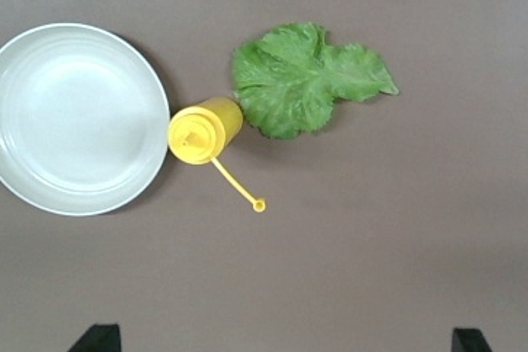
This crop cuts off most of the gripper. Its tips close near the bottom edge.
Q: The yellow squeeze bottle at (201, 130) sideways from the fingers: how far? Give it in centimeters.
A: 8.9 centimeters to the left
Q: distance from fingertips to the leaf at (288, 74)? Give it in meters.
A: 0.438 meters
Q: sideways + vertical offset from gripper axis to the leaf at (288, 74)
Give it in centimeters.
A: 2.7 centimeters to the left, 7.4 centimeters up
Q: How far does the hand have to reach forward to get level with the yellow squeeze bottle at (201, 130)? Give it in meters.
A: 0.292 meters
